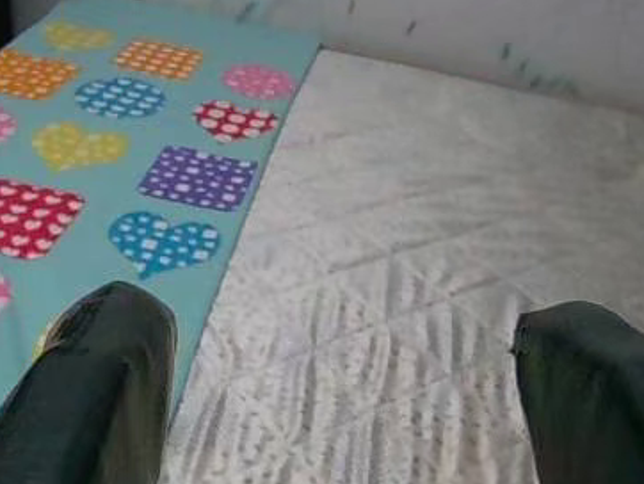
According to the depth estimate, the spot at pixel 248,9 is 144.4cm from the camera.
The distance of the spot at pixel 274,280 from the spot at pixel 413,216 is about 25.2cm.
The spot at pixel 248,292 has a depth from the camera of 78.9cm.
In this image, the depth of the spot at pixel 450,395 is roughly 70.8cm.
